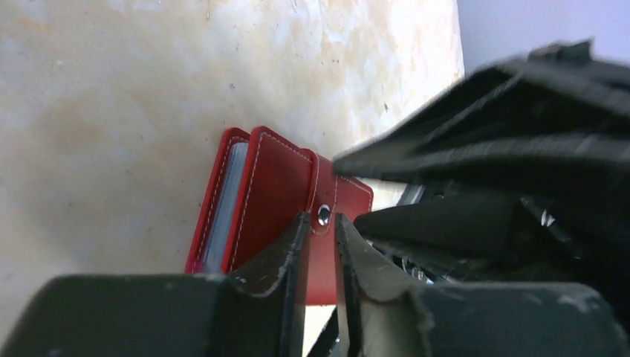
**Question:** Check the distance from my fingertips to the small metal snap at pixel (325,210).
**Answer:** ~0.5 inches

